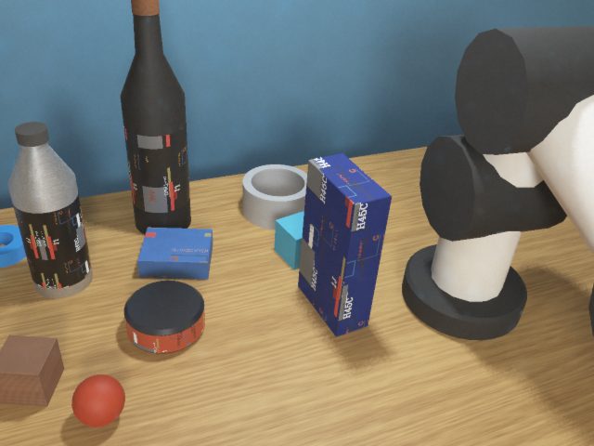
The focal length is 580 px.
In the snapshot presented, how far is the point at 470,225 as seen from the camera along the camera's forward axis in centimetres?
57.1

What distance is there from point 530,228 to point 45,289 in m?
0.54

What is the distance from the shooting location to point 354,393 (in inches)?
23.24

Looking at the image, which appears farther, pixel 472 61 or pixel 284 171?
pixel 284 171

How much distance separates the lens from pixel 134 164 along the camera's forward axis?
72.6 centimetres

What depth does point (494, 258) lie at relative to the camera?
2.062 ft

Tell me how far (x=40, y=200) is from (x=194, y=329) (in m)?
0.21

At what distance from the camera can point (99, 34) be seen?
849mm

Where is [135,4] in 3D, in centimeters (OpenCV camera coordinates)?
(-17.4, -23.6, 63.1)

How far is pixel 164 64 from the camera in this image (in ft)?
2.21

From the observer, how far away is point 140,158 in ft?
2.34

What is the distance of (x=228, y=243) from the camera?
0.78 m

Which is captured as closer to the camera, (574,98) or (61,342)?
(574,98)

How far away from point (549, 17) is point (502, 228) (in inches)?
29.53

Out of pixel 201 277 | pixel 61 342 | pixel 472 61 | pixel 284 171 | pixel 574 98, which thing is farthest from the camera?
pixel 284 171

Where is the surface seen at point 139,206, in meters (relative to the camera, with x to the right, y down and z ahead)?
(-0.205, -0.021, 0.760)

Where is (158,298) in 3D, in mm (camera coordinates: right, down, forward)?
(-151, 82, 634)

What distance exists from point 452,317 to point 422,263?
3.54 inches

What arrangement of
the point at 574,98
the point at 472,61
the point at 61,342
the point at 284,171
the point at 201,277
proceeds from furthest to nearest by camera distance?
the point at 284,171 → the point at 201,277 → the point at 61,342 → the point at 472,61 → the point at 574,98

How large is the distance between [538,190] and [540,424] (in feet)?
0.75

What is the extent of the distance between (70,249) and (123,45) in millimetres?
369

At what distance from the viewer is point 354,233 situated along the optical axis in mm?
571

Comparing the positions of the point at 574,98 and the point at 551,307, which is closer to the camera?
the point at 574,98
